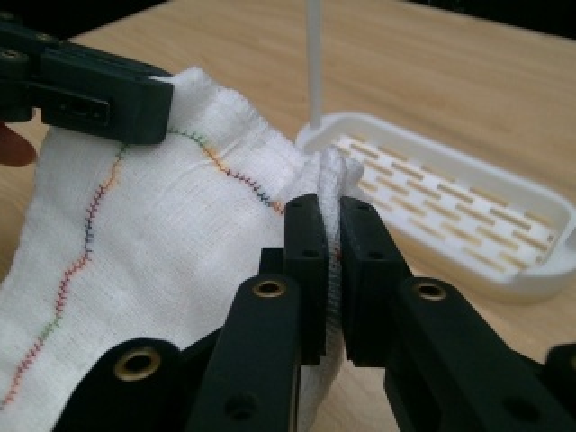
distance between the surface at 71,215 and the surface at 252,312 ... 110 millimetres
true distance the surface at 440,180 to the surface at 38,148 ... 296 millimetres
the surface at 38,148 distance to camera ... 306 millimetres
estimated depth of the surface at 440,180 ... 233 millimetres
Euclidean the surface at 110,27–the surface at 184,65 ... 151 millimetres
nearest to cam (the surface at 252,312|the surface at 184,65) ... the surface at 252,312
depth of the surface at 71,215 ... 143 millimetres
